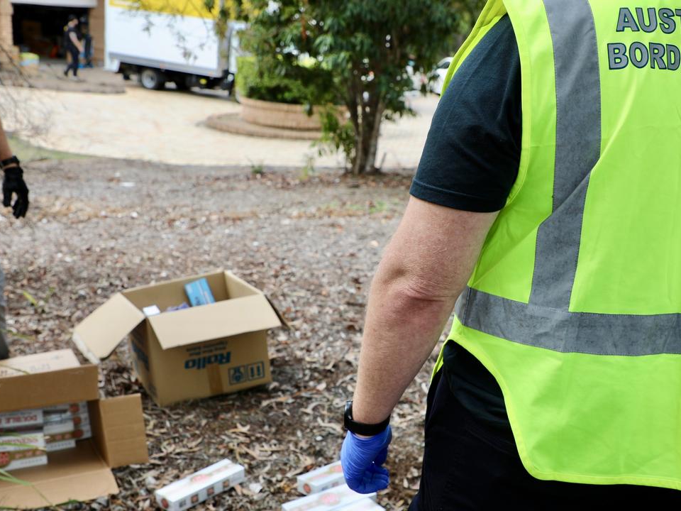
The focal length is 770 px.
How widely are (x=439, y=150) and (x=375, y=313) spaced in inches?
12.3

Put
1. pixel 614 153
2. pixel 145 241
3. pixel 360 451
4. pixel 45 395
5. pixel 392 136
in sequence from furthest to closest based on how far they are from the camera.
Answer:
pixel 392 136 > pixel 145 241 > pixel 45 395 > pixel 360 451 > pixel 614 153

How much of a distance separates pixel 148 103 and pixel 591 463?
63.4 ft

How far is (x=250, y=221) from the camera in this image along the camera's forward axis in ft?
23.5

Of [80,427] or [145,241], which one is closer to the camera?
[80,427]

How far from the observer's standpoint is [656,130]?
1.13m

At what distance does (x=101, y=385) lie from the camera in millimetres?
3915

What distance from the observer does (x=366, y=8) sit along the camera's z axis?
28.6ft

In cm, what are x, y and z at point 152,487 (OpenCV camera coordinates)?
(-74, 92, 308)

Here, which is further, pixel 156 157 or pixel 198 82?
pixel 198 82

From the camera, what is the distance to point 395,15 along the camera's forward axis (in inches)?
355

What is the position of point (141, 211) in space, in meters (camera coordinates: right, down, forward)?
(-2.00, -0.45, 7.86)

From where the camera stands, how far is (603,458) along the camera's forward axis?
1236 millimetres

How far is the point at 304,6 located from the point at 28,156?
5.04 meters

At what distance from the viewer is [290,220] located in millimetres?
7263

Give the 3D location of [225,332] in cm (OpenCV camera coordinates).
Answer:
(-52, 35, 354)

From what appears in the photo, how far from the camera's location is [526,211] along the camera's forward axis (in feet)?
3.94

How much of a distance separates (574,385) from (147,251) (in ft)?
16.9

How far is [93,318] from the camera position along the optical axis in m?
3.59

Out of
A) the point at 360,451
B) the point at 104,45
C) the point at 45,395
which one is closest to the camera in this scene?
the point at 360,451

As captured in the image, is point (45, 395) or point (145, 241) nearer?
point (45, 395)

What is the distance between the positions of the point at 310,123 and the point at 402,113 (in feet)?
20.1

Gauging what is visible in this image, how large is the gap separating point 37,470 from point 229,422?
827 mm
